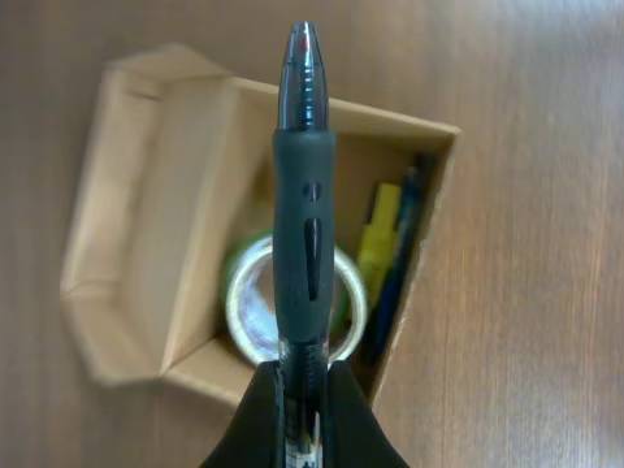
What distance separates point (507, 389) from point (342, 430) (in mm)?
311

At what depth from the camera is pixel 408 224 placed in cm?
31.7

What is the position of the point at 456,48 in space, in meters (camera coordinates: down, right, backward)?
(-0.139, 0.109, -0.317)

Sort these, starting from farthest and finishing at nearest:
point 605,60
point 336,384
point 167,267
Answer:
point 167,267
point 605,60
point 336,384

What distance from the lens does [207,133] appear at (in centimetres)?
35.7

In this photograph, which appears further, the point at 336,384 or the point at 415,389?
the point at 415,389

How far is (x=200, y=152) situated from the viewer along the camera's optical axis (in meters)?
0.359

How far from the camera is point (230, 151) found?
1.142 ft

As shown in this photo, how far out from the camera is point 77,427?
40.2cm

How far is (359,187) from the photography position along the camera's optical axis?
1.102 ft

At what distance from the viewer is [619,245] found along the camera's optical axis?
0.993 ft

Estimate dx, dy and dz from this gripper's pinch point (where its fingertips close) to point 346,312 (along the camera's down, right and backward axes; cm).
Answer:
(2.4, 2.7, -21.9)

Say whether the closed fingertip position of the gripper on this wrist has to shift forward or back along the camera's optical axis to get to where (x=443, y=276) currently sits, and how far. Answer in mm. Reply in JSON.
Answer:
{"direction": "forward", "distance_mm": 233}

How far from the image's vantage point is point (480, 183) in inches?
12.54

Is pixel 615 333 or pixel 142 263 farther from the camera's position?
pixel 142 263

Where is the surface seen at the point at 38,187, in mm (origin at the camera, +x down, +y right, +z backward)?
(-44, -258, -395)

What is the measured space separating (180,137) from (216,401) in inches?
9.17

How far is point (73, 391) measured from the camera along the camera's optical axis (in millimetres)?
400

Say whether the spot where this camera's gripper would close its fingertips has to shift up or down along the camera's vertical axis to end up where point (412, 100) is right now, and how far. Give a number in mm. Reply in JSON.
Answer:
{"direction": "up", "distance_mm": 136}

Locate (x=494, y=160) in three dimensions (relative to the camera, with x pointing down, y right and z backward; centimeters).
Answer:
(-5.5, 13.7, -31.6)

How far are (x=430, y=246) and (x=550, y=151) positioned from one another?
110 mm

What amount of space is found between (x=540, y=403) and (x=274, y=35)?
1.166 ft

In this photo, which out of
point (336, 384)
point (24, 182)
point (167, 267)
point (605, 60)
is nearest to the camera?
point (336, 384)

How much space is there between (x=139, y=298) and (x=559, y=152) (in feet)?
1.193

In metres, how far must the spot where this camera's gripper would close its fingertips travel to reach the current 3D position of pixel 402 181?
0.254

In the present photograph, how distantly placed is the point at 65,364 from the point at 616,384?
47.0 centimetres
